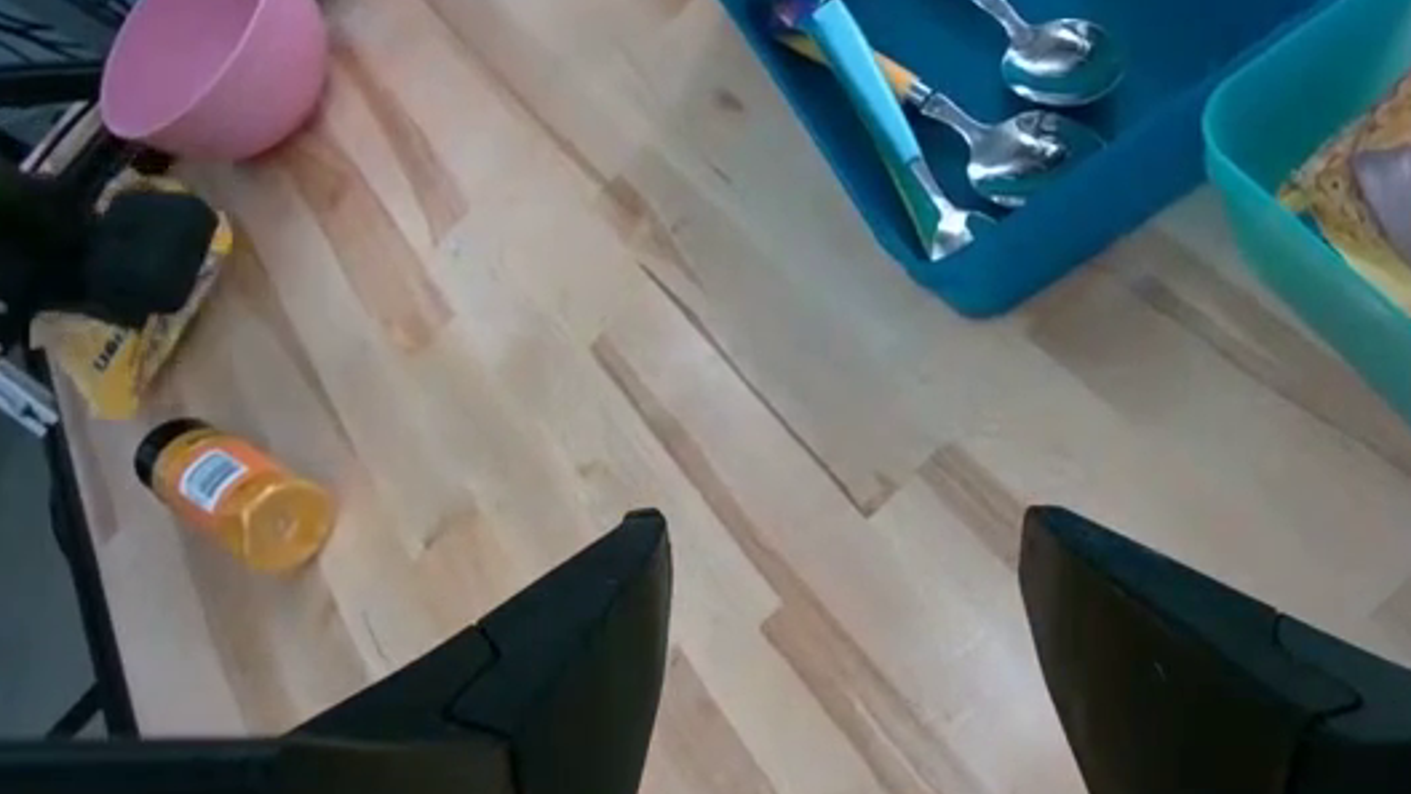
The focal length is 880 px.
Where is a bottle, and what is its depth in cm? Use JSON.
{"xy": [233, 493], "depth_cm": 40.8}
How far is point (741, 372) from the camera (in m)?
0.36
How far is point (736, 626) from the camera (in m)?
0.33
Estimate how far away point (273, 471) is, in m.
0.42
